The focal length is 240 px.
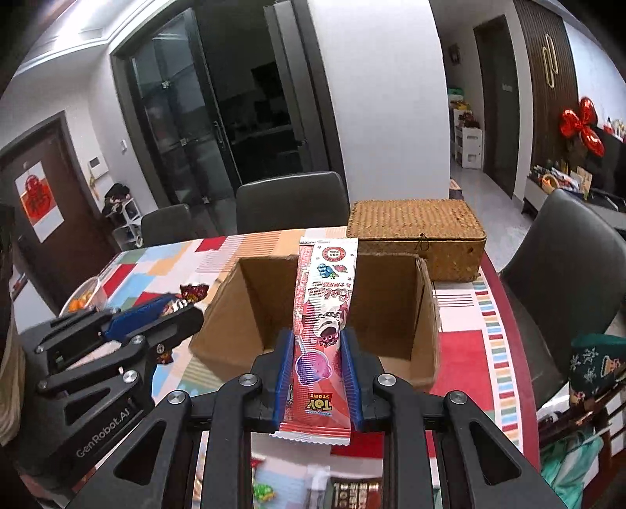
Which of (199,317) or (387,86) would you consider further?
(387,86)

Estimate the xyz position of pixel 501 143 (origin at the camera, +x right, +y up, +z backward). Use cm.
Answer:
(232.6, 159.5, -204.9)

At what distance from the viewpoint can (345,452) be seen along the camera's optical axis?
228 millimetres

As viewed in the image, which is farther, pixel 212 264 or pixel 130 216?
pixel 130 216

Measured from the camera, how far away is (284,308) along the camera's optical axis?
35.5cm

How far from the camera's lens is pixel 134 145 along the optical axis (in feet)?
4.270

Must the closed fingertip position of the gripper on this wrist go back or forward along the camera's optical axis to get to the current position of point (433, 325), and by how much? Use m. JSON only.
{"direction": "forward", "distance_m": 0.052}

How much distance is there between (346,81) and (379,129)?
0.300m

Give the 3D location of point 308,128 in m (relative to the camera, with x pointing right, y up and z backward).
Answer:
(-0.053, 0.872, -1.309)

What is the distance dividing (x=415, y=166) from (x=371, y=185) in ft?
0.885

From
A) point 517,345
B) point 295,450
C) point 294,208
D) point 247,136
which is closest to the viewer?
point 295,450

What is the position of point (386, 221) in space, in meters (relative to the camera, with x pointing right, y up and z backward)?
(0.128, 0.089, -0.424)

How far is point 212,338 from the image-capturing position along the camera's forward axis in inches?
9.67

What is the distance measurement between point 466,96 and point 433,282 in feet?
12.386

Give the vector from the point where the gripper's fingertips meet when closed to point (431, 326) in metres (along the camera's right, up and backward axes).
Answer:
(0.098, -0.012, -0.059)

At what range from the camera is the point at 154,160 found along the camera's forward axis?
1.484 metres

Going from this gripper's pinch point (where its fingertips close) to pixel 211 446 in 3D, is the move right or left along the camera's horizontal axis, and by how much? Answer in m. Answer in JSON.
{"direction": "left", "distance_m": 0.027}

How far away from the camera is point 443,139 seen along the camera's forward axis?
0.997m

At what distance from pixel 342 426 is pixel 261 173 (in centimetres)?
363.6

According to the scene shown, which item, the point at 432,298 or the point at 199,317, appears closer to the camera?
the point at 199,317

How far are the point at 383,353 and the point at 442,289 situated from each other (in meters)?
0.171

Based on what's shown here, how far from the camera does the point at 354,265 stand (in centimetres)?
13.9

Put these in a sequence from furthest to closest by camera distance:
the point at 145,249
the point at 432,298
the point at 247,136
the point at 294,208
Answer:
the point at 247,136 > the point at 145,249 > the point at 294,208 > the point at 432,298

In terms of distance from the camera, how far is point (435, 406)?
0.210 ft

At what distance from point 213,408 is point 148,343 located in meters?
0.056

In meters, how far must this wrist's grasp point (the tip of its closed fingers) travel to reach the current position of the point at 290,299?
0.213

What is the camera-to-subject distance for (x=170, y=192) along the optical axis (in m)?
1.695
